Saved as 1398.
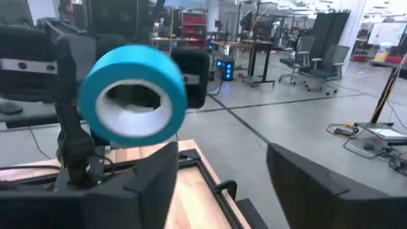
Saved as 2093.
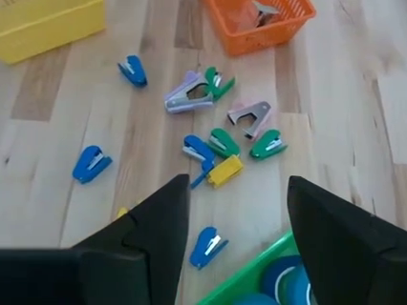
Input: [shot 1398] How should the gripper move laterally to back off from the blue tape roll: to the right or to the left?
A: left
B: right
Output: B
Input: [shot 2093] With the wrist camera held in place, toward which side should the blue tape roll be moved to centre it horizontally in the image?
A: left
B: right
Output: A
